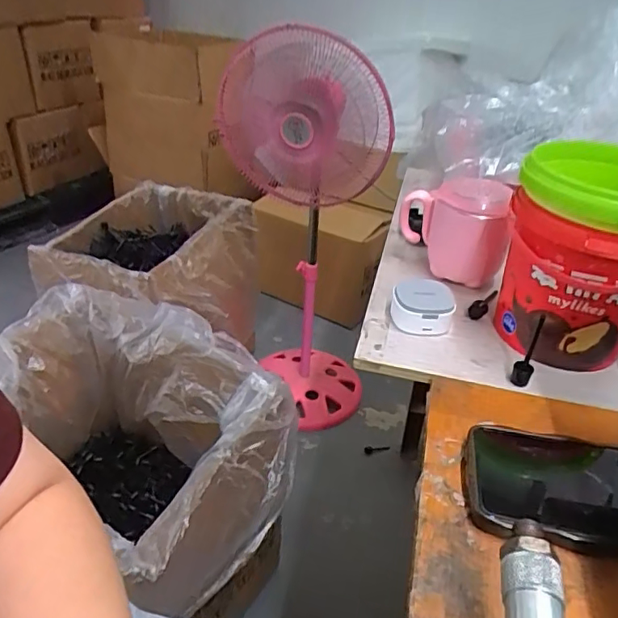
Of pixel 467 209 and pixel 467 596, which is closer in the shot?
pixel 467 596

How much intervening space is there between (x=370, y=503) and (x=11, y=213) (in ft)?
5.932

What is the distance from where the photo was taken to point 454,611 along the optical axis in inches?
10.93

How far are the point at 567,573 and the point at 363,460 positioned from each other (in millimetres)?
988

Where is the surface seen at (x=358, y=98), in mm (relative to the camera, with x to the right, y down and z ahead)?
(85, -363, 933)

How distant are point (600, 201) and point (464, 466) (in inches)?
7.89

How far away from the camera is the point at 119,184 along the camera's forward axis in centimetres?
201.5

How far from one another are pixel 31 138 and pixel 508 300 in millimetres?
2196

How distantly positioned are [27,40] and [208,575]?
7.138 feet

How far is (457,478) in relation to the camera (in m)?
0.346

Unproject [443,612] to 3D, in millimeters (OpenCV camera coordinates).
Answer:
(68, 155, 276)

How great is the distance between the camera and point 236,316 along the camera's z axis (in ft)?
4.297

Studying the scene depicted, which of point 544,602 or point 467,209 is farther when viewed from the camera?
point 467,209

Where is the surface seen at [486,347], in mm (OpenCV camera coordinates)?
(152, 33, 464)

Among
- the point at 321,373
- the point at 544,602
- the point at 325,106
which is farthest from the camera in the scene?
the point at 321,373

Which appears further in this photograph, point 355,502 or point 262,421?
point 355,502

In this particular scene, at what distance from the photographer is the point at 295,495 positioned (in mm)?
1177

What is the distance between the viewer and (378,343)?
465mm

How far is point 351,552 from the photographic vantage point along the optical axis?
3.668ft

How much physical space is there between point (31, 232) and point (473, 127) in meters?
2.015

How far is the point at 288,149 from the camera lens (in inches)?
40.73

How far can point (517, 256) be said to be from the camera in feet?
1.428

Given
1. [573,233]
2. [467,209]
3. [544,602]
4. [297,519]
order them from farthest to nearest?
[297,519] > [467,209] > [573,233] > [544,602]
